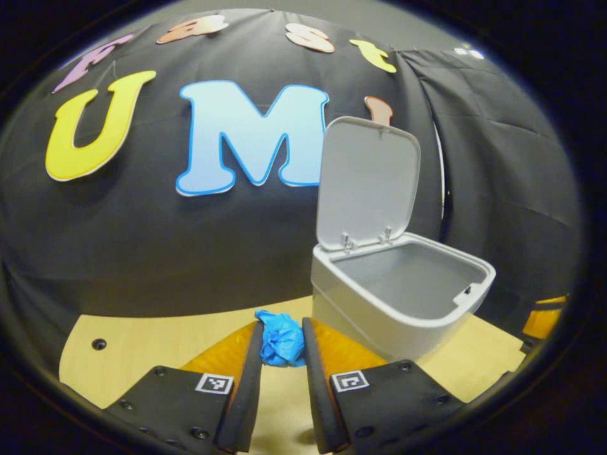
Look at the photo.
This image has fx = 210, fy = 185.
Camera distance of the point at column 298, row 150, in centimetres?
45.9 centimetres.
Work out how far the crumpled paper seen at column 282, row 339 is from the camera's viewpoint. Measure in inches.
4.6 inches.
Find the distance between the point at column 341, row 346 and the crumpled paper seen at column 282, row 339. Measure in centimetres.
4.3 centimetres.
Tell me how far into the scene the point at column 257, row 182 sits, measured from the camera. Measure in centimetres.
43.6 centimetres.
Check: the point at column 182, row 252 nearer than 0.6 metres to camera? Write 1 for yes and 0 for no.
1
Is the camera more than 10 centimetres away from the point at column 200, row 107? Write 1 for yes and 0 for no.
1
